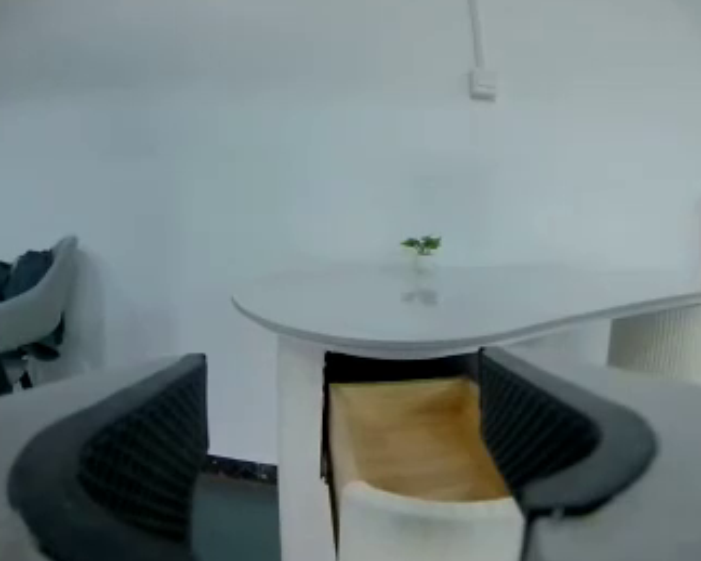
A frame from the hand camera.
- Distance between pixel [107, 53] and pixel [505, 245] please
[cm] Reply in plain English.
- The real-world distance between pixel [107, 53] and pixel [505, 245] is approximately 150.8 centimetres.
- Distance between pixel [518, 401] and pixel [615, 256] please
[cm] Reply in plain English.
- The real-world distance between pixel [518, 401] and pixel [615, 256] is approximately 122.7 centimetres.
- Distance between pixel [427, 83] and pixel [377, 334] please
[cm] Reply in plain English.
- The real-world distance between pixel [427, 83] and pixel [377, 334] is approximately 84.6 centimetres.
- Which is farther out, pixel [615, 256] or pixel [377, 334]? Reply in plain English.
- Comparing pixel [615, 256] with pixel [377, 334], the object at greater depth is pixel [615, 256].
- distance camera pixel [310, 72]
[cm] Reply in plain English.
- Pixel [310, 72] is at a depth of 83.5 centimetres.
